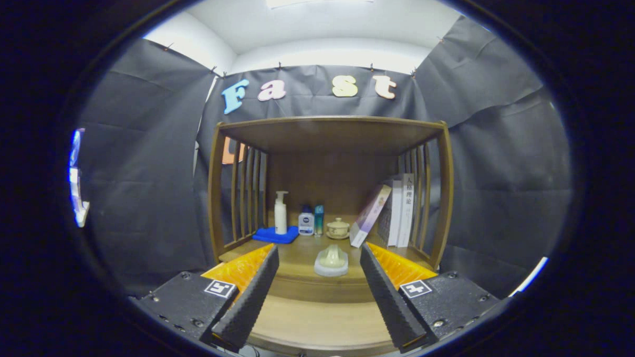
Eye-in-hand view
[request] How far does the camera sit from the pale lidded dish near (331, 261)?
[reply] 30.1 centimetres
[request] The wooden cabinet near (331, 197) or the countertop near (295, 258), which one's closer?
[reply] the countertop
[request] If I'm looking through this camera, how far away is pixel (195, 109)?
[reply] 89.9 centimetres
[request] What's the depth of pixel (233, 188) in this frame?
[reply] 42.1 centimetres
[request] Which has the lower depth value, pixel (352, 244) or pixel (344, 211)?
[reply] pixel (352, 244)
